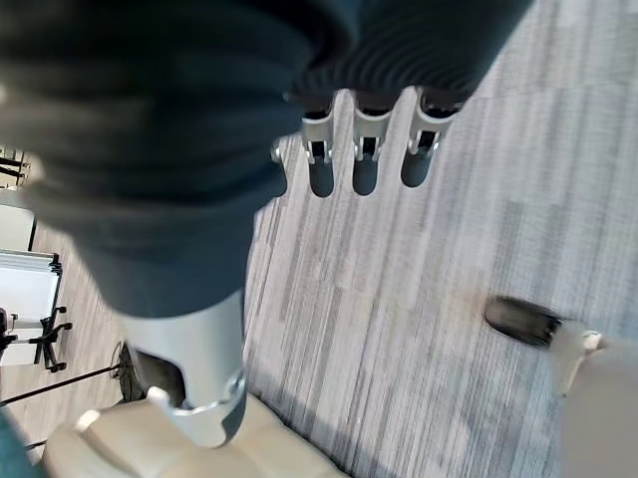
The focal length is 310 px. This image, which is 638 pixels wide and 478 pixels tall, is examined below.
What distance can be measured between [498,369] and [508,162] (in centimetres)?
36.8

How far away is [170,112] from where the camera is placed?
4.8cm

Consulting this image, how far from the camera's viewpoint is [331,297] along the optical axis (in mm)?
807

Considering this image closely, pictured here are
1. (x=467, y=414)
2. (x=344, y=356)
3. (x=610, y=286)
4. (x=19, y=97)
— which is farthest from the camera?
(x=344, y=356)

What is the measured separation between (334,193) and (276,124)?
79.0 centimetres

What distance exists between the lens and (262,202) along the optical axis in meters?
0.07

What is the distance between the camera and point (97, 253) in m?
0.06

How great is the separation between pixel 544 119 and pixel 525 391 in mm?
460

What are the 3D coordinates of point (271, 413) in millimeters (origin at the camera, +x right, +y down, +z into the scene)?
(-86, 424, 836)

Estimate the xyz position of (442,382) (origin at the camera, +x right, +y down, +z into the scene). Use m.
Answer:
(0.264, 0.248, 0.608)

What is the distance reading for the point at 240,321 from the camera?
0.251ft

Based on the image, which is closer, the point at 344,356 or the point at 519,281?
the point at 519,281

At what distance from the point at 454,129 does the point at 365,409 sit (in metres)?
0.63

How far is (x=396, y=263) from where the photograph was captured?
0.69 meters

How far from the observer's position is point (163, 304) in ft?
0.21

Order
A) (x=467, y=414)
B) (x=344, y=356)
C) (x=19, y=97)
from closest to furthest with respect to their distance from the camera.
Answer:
(x=19, y=97) → (x=467, y=414) → (x=344, y=356)

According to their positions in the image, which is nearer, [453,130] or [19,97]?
[19,97]

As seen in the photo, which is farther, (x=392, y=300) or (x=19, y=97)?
(x=392, y=300)

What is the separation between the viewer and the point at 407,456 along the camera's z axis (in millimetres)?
635

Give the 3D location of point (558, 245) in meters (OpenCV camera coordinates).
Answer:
(0.412, -0.013, 0.513)

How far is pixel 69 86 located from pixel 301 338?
856mm

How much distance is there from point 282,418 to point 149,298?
0.93m

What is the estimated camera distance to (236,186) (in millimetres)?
61
